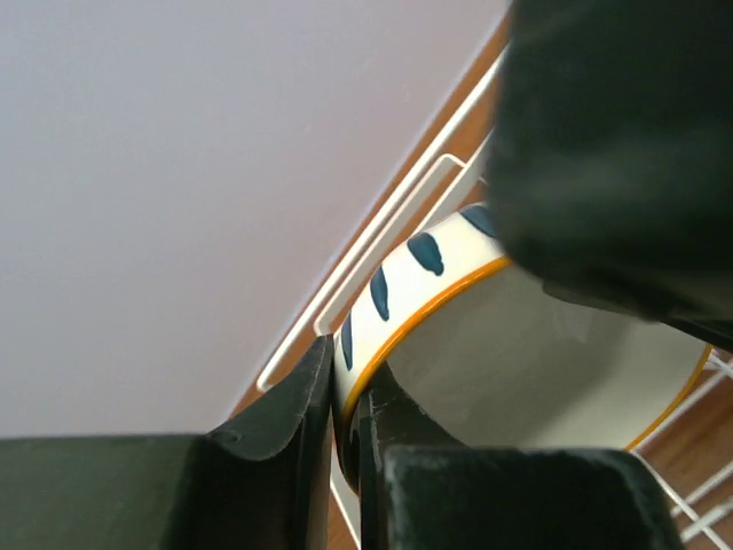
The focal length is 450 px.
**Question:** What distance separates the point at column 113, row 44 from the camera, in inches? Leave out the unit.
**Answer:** 10.9

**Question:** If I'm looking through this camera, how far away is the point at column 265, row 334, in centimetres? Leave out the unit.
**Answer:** 47.4

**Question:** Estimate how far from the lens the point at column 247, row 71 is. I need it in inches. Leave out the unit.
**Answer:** 12.8

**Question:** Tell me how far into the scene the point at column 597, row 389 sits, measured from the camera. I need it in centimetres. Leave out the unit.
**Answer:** 17.2

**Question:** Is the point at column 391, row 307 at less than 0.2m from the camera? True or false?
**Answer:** true

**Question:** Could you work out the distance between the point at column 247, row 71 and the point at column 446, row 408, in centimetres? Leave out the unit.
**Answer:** 28.3

